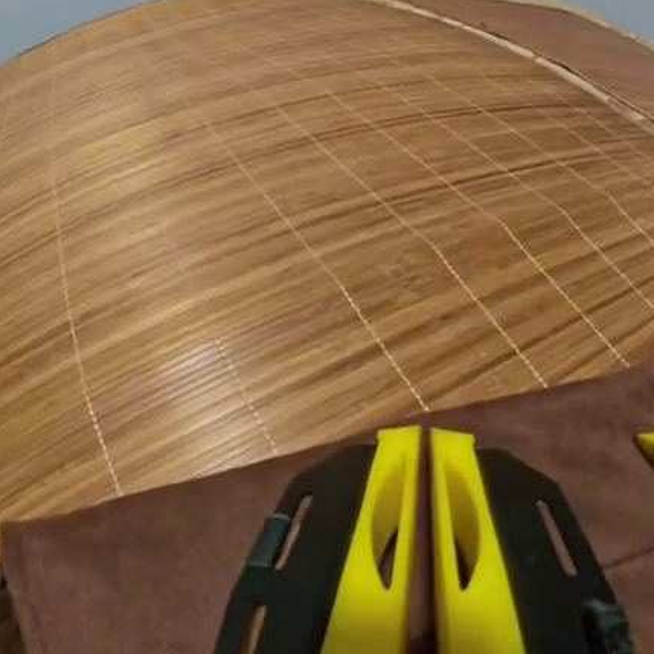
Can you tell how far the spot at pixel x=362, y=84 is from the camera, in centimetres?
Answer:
45.0 cm
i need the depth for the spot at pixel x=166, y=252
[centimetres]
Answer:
27.8 cm
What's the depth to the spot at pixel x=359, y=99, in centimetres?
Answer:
42.1 cm
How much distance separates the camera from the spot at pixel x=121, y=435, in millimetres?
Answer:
195 mm
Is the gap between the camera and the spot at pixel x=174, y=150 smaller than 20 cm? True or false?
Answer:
False
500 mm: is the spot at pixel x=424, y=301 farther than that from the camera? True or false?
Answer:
False
